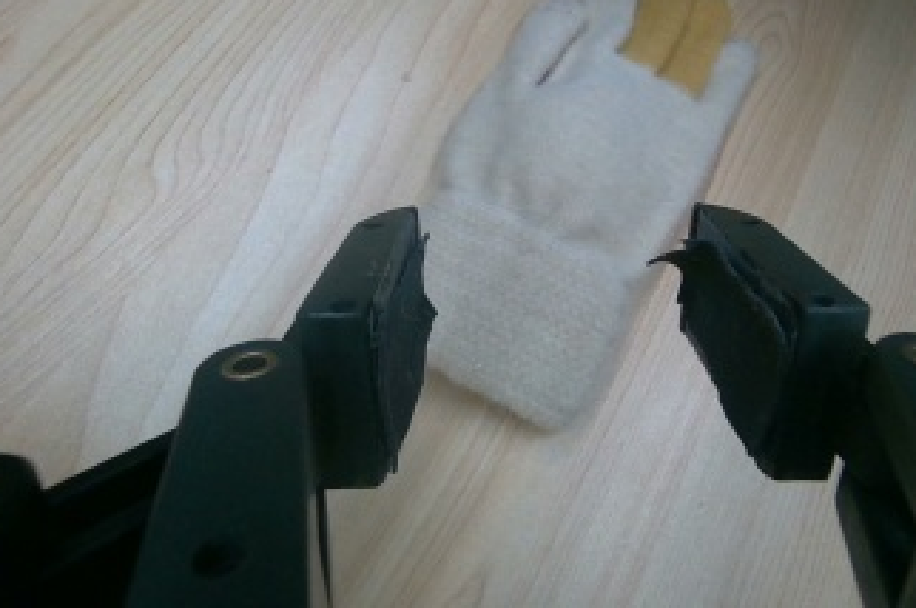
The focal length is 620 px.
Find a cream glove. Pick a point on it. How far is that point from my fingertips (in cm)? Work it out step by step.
Where the fingertips would meet: pixel (542, 240), depth ≈ 10.8 cm
Cream glove: pixel (584, 140), depth ≈ 20.3 cm
Ahead = object depth − fingertip depth = 20.3 − 10.8 = 9.5 cm
Right of the fingertips ≈ 1.8 cm
Down from the fingertips ≈ -3.7 cm
Distance = √(ahead² + right² + down²) = √(9.5² + 1.8² + (-3.7)²) = 10.4 cm
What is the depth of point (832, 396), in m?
0.08
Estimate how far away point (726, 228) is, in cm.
10.0
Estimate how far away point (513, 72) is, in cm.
22.5
